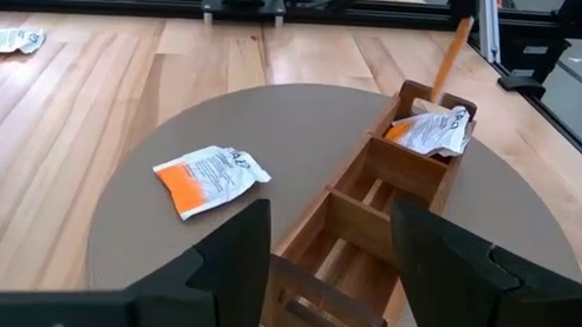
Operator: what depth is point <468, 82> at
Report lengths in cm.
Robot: Close to 51.0 centimeters.
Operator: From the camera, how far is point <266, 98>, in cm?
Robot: 42.6 centimeters from the camera.
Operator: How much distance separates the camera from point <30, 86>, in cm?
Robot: Roughly 40.8 centimeters from the viewpoint.
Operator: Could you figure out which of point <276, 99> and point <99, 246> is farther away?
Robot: The more distant is point <276, 99>.
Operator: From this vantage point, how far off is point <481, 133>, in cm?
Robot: Maybe 42.0 centimeters.
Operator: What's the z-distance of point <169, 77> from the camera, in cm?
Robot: The camera is 44.6 centimeters from point <169, 77>.
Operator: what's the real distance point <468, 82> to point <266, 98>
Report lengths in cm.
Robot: I get 28.4 centimeters.
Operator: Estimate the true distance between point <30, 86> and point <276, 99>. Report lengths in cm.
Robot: Approximately 26.5 centimeters.
